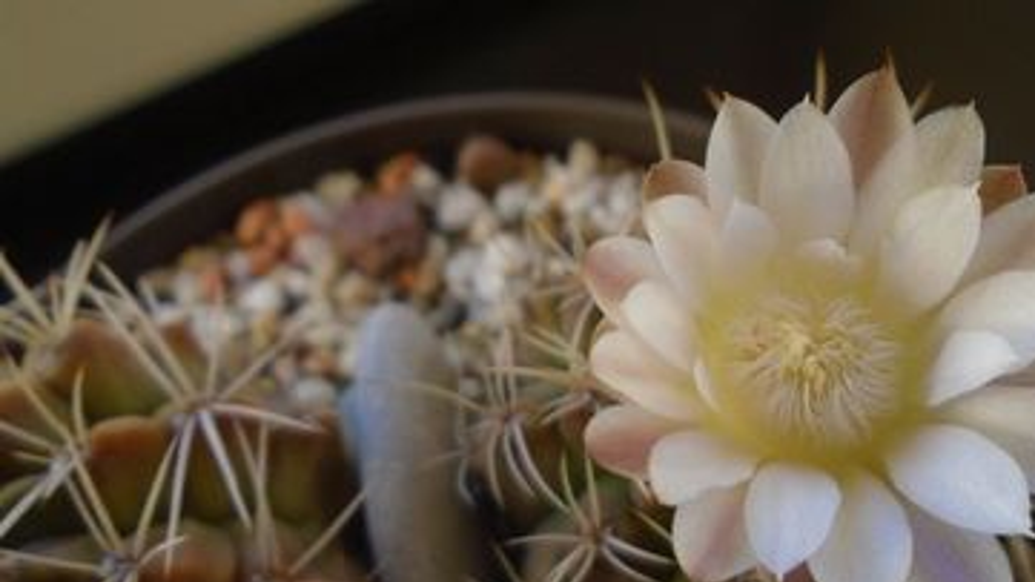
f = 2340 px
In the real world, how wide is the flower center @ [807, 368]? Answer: 1.8 cm
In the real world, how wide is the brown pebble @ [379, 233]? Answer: 1.2 cm
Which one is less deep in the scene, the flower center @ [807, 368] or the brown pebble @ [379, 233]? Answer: the flower center
